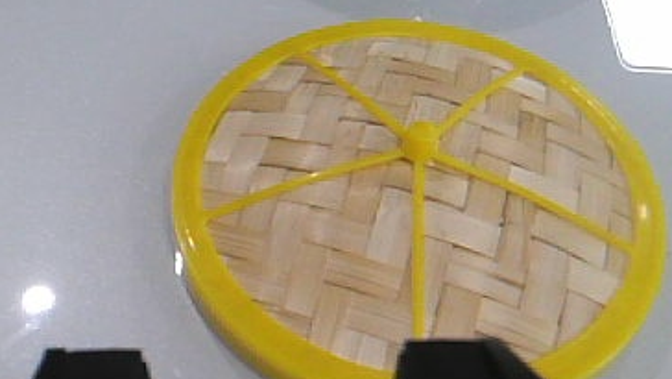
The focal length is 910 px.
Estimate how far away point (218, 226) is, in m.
0.391
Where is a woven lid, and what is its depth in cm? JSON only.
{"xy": [392, 183], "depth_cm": 38.7}
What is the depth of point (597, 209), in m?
0.394
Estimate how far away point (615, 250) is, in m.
0.384
